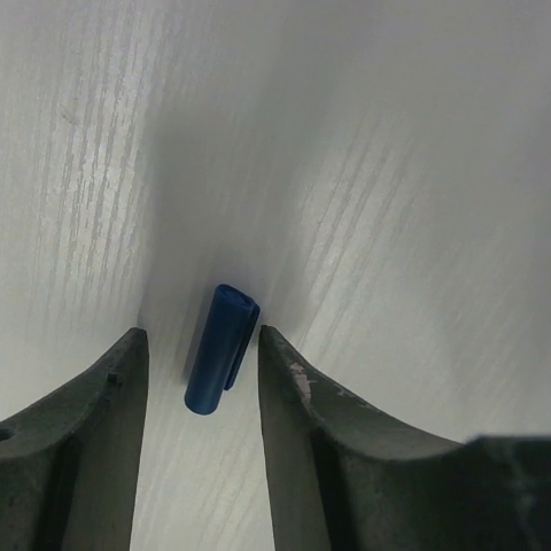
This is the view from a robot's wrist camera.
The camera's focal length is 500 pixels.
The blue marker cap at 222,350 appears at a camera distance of 14 cm.
